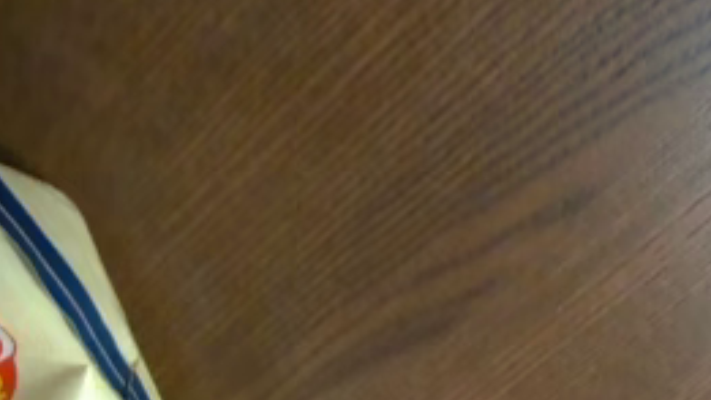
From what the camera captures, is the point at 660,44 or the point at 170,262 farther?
the point at 170,262

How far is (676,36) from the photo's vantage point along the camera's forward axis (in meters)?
0.22

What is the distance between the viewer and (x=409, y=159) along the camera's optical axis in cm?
22.8

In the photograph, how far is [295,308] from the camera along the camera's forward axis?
0.24 metres

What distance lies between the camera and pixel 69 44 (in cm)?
22.1

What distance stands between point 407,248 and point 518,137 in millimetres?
41

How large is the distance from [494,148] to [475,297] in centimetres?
4.2

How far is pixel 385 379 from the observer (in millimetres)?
249

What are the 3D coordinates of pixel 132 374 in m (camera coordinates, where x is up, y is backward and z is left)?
(-0.042, -0.213, 0.052)

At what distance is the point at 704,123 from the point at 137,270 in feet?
0.50

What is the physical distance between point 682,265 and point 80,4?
0.17 meters

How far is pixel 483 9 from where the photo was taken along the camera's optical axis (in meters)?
0.22

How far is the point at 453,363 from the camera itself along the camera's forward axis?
0.810 feet

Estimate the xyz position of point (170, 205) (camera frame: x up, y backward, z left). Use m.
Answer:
(-0.002, -0.234, 0.046)

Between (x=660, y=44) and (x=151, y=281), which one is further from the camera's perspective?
(x=151, y=281)

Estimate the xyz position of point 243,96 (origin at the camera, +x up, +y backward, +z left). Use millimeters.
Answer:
(24, -224, 26)

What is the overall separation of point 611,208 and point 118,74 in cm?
12.8

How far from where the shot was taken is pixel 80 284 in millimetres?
207

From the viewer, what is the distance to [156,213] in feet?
0.77
